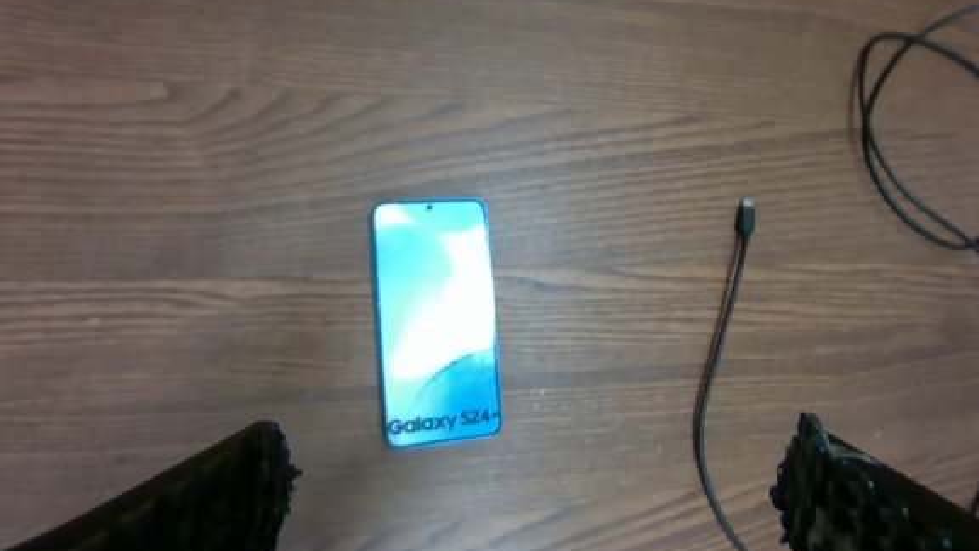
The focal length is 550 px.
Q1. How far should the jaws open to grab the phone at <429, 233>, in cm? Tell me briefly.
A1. 7.4 centimeters or so.

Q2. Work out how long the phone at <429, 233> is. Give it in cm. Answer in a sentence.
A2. I make the phone at <429, 233> about 15.7 centimeters.

